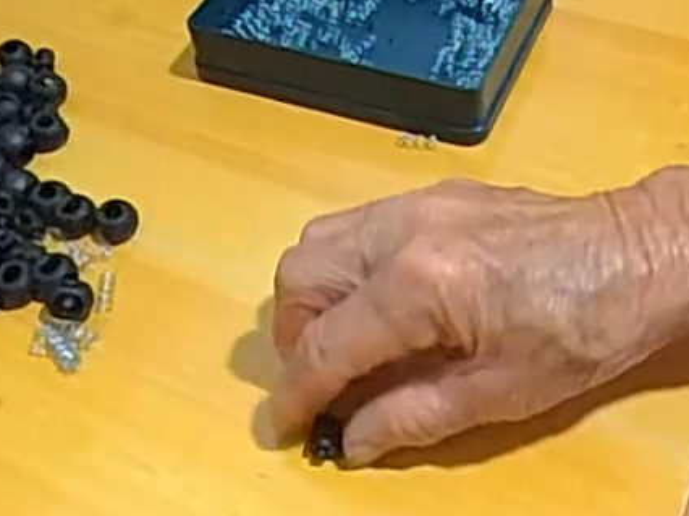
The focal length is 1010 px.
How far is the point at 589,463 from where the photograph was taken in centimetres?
34.0

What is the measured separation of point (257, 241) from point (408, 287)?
0.435 feet

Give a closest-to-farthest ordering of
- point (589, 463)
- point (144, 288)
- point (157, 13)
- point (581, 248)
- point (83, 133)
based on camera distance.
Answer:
point (581, 248), point (589, 463), point (144, 288), point (83, 133), point (157, 13)

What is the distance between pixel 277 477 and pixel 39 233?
0.151 m

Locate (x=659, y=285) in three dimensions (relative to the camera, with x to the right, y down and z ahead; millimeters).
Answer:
(93, 8, 298)

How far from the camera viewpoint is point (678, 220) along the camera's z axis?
12.06 inches

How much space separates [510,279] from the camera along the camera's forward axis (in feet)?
0.972

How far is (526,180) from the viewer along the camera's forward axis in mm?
420

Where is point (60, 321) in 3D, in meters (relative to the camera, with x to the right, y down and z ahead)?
(-0.109, 0.023, 0.397)

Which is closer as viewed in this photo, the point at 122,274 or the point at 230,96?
the point at 122,274

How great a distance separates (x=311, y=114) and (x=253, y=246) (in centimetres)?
7.8

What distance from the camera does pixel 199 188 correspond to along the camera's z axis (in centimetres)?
43.8

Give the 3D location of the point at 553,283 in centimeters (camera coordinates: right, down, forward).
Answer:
(6.2, 0.7, 29.6)

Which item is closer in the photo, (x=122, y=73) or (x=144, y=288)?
(x=144, y=288)

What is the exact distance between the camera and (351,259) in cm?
32.2

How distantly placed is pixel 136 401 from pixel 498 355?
14.3 cm

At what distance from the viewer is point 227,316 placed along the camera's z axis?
15.49 inches

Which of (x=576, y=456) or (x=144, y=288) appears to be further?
(x=144, y=288)

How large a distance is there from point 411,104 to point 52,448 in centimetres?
19.6

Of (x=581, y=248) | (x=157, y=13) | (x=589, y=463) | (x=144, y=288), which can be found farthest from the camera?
(x=157, y=13)

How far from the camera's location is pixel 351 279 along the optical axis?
0.324 m

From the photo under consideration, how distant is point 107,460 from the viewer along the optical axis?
0.362m

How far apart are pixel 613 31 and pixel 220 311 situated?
228mm
